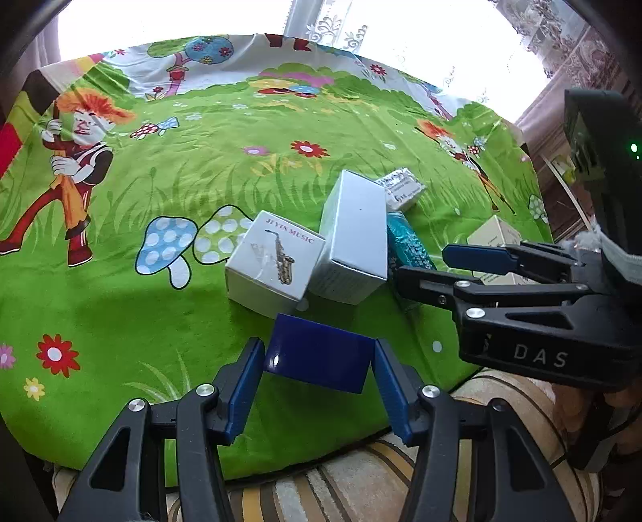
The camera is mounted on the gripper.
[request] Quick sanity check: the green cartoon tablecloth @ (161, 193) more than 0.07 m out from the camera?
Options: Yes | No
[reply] Yes
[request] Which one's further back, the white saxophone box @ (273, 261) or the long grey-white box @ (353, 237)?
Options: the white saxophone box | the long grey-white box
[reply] the long grey-white box
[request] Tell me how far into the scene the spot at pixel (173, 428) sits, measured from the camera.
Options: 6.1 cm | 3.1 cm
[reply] 6.1 cm
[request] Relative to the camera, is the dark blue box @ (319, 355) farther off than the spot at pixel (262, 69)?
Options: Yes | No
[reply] No
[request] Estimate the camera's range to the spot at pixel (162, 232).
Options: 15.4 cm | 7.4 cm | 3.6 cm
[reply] 15.4 cm
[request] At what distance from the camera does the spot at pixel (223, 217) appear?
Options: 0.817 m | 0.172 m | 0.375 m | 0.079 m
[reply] 0.172 m
